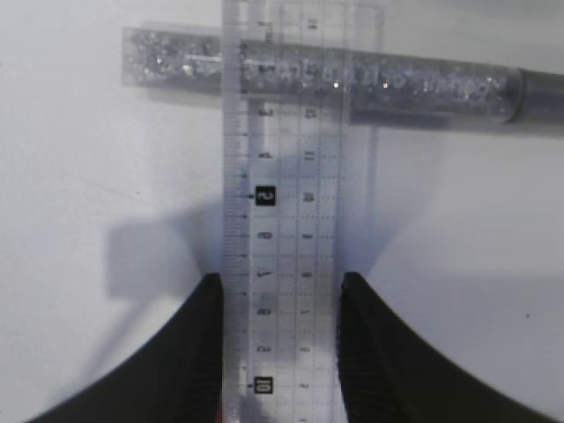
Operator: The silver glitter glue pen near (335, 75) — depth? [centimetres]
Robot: around 10.3 centimetres
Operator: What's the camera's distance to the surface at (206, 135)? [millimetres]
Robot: around 117 millimetres
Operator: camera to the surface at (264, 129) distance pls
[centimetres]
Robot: around 10.4 centimetres
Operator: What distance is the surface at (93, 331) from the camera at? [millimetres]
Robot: around 126 millimetres
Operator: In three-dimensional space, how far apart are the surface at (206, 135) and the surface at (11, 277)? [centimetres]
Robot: around 6.9 centimetres
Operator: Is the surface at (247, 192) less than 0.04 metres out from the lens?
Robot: no
